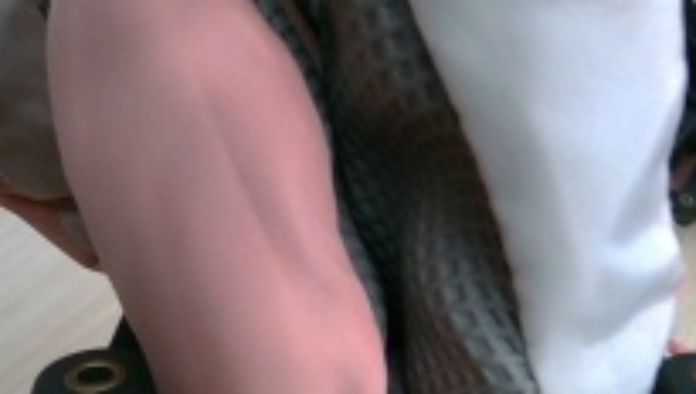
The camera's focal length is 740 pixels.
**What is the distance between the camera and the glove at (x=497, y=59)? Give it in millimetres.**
64

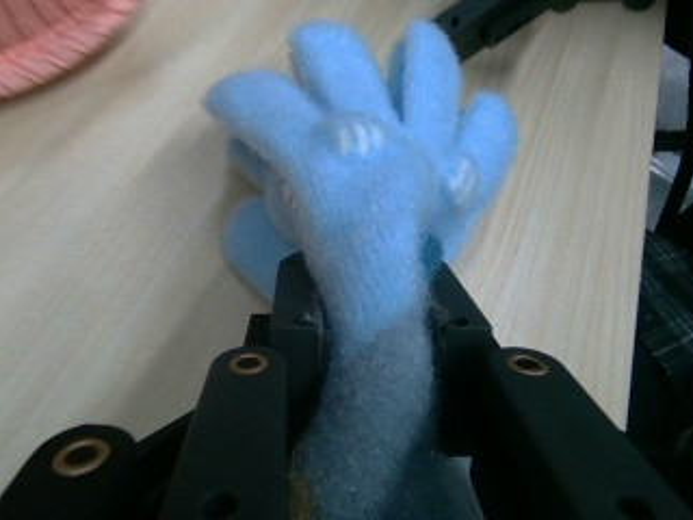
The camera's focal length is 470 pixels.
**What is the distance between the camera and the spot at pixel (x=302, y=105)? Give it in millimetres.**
95

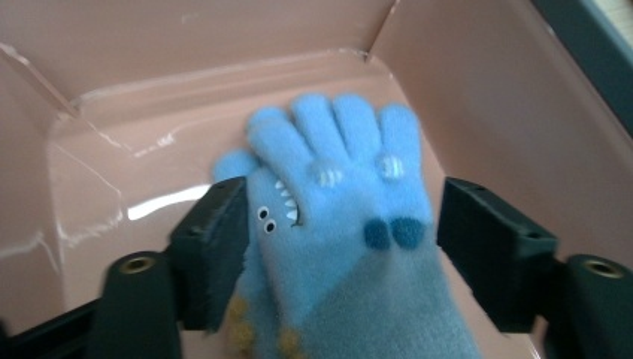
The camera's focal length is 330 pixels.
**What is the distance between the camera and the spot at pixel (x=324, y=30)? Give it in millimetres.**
172

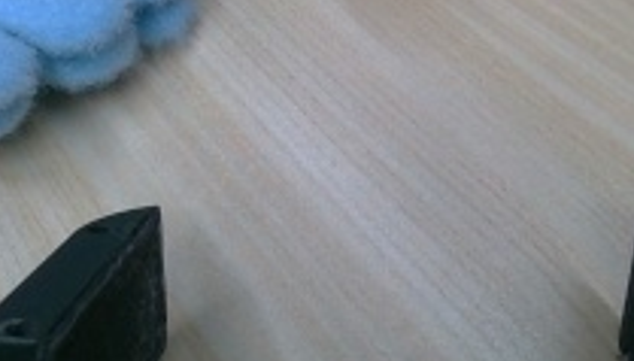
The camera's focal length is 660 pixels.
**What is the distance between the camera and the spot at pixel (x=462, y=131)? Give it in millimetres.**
125

